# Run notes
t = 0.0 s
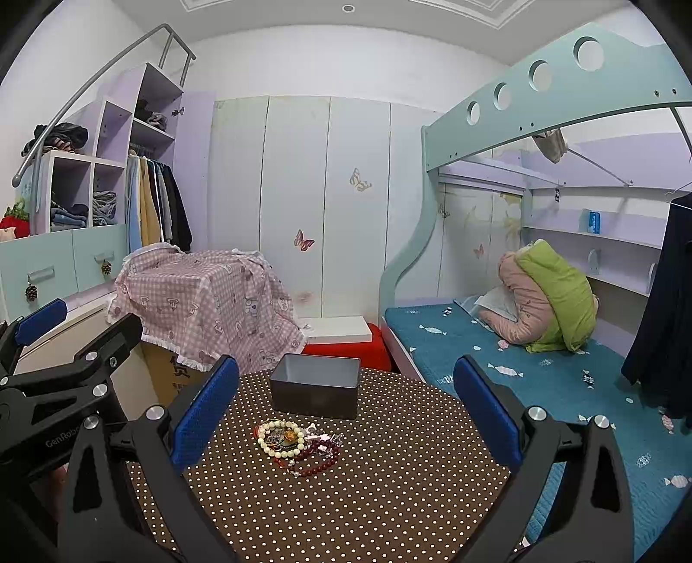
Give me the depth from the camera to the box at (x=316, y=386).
38.8 centimetres
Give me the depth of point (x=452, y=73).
145.9 centimetres
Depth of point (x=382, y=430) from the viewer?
37.1 centimetres
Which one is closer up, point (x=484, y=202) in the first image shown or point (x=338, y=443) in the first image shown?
point (x=338, y=443) in the first image shown
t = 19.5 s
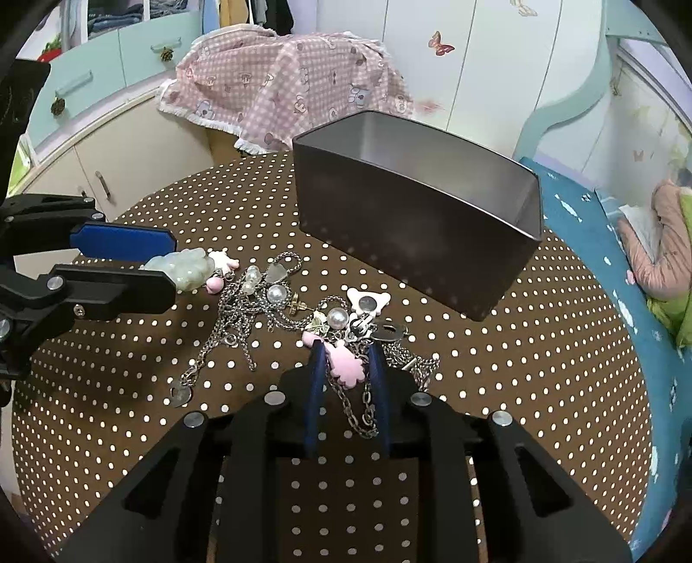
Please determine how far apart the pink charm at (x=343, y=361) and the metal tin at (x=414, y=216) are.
7.8 centimetres
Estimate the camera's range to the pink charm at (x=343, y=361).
12.3 centimetres
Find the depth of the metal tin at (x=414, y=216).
12.5 centimetres
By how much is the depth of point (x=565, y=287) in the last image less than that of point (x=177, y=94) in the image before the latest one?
101.0 centimetres
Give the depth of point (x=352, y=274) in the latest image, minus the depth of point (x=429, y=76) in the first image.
-128.9 centimetres
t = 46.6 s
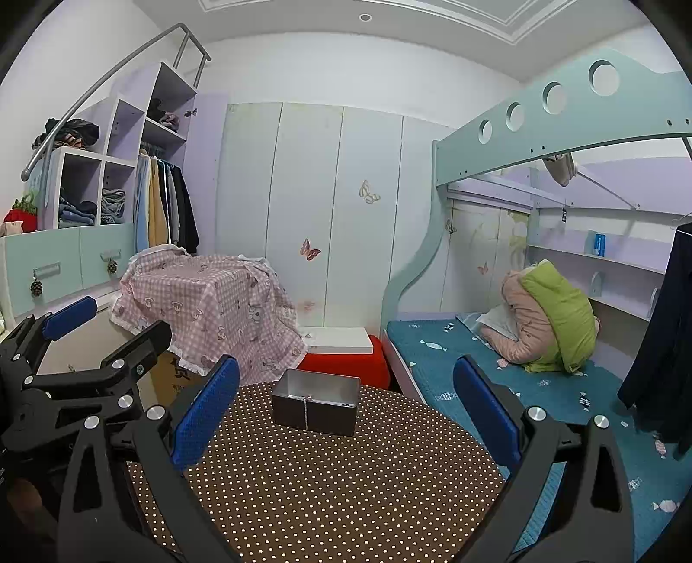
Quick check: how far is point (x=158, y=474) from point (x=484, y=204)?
201.4 centimetres
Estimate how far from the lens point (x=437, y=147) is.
149.6 centimetres
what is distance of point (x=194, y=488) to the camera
23.8 centimetres
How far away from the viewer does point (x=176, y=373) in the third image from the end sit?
97.2 centimetres
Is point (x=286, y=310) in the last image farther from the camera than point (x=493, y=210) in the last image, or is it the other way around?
point (x=493, y=210) in the last image
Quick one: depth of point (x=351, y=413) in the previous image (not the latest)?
11.3 centimetres
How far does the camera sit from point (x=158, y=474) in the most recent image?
4.2 centimetres
